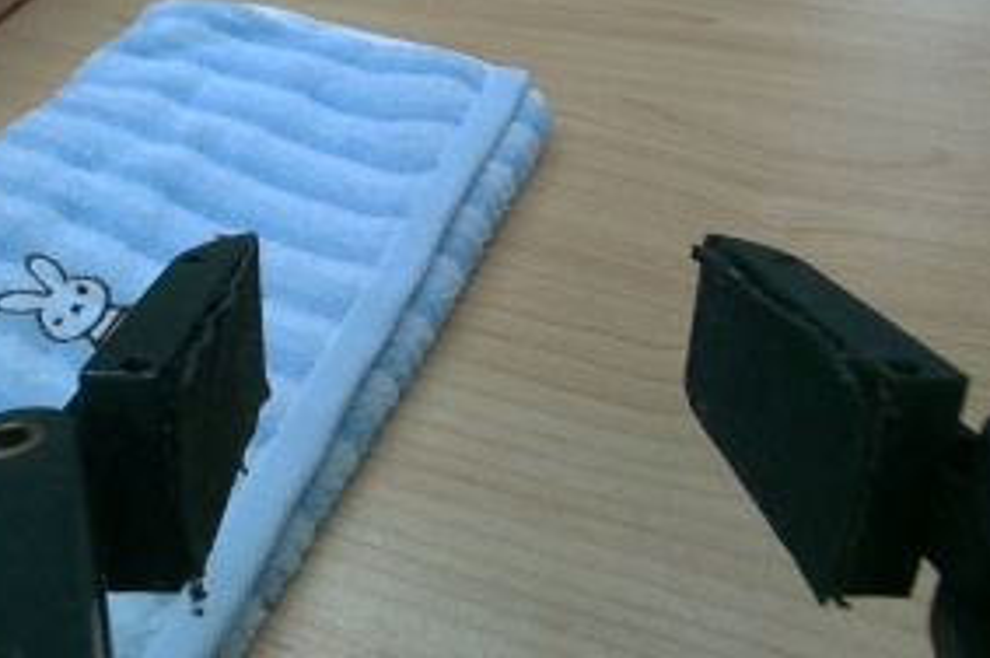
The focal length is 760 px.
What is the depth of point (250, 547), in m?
0.15
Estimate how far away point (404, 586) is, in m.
0.16
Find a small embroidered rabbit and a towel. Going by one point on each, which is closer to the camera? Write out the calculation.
Small embroidered rabbit: pixel (75, 309), depth ≈ 19.3 cm
Towel: pixel (281, 124), depth ≈ 23.6 cm
Comparison: 19.3 < 23.6
Closer to the camera: small embroidered rabbit
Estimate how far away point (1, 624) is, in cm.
4.8
